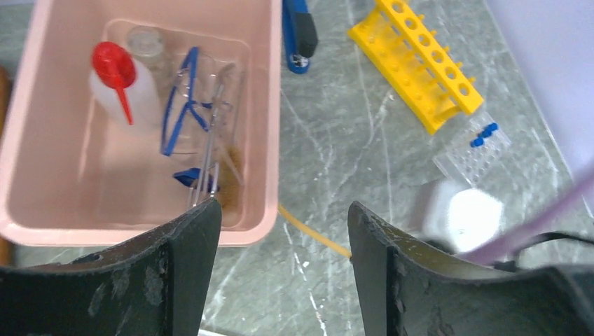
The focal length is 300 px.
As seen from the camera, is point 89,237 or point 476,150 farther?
point 476,150

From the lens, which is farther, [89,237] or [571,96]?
[571,96]

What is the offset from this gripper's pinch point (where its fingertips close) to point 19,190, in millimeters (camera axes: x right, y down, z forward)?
(-207, -2, 81)

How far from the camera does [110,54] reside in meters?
0.258

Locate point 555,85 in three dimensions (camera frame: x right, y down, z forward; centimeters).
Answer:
(55.3, -18.1, 63.7)

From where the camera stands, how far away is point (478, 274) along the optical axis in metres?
0.063

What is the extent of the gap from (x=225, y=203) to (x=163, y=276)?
304 millimetres

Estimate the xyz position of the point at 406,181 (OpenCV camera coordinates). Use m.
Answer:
(0.181, 0.019, 0.494)

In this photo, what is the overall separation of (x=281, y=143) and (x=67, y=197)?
0.262 meters

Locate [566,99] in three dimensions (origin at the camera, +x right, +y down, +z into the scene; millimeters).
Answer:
(567, -147, 628)

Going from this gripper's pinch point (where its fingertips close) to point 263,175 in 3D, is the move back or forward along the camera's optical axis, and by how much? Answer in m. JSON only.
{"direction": "forward", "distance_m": 0.143}

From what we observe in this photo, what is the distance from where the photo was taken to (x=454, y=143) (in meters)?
0.527

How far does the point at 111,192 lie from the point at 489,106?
665mm

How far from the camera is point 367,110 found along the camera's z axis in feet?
1.653

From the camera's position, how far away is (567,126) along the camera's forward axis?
640 millimetres

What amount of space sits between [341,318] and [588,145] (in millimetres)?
633

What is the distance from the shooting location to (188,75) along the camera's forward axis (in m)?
0.415

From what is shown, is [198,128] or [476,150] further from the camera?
[476,150]

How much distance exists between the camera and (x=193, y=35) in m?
0.403

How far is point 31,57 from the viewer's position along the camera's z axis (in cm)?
24.4

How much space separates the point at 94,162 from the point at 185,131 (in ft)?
0.363

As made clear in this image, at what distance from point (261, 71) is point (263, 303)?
0.289 m

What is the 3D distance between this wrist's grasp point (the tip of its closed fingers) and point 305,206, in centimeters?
28.9

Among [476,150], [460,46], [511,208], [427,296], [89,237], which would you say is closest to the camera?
[427,296]

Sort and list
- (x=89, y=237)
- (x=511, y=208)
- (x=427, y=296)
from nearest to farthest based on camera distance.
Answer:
(x=427, y=296) < (x=89, y=237) < (x=511, y=208)

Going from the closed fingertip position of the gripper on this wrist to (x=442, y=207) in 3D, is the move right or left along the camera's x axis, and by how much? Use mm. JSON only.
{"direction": "right", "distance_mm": 92}

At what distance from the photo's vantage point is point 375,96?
51.5cm
